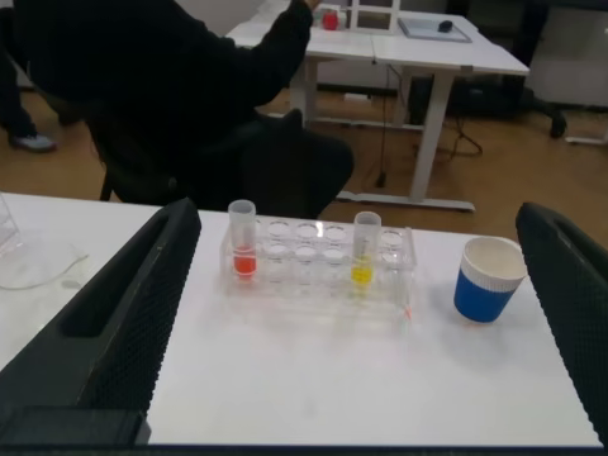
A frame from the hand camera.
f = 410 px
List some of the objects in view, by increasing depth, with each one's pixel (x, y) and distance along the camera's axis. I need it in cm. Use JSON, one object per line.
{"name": "clear plastic test tube", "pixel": [366, 231], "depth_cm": 45.9}
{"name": "clear plastic test tube", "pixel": [242, 213], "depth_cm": 48.4}
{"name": "blue paper cup", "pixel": [492, 270], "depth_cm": 48.9}
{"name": "clear plastic tube rack", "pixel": [366, 269], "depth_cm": 49.7}
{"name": "black office chair", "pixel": [271, 170], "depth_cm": 111.9}
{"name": "white desk", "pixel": [445, 61], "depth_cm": 151.7}
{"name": "red cup", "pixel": [331, 19], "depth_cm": 180.8}

